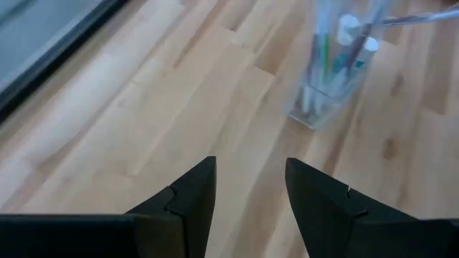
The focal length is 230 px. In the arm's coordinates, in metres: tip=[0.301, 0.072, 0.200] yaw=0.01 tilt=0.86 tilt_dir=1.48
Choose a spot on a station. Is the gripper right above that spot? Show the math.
Station: at (333, 65)
Going straight down, the gripper lands at: (221, 223)
Offset right in the image ≈ 0.122 m
Offset up in the image ≈ 0.163 m
Image right, in the arm's axes = (cos(yaw), sin(yaw)) = (cos(0.01), sin(0.01)) = (1.000, 0.010)
Image up, in the arm's axes = (-sin(yaw), cos(yaw)) = (-0.010, 1.000)
Move = offset right · image right + offset up · image up = 0.122 · (1.000, 0.010) + 0.163 · (-0.010, 1.000) = (0.120, 0.164) m
Goal = tip + move = (0.301, 0.072) + (0.120, 0.164) = (0.421, 0.236) m
Length of the move = √(0.120² + 0.164²) = 0.203 m
Lined up (within 0.02 m)? 0.203 ≥ 0.02, so no
